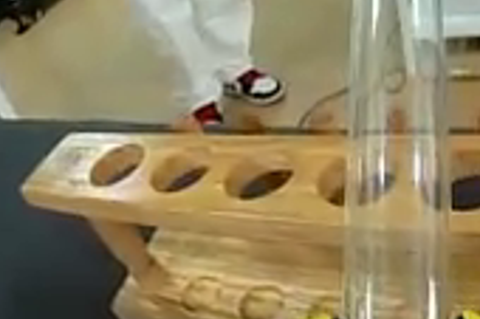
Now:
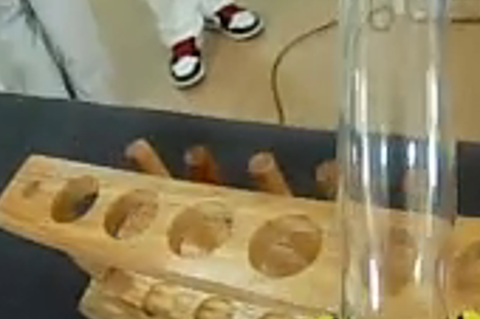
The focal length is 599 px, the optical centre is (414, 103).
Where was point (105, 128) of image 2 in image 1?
hidden
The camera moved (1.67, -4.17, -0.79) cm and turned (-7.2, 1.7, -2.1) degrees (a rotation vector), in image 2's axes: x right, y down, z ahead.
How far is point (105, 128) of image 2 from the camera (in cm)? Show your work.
Same point in image 1: hidden, so can't triangulate
Estimated depth ≈ 35.0 cm
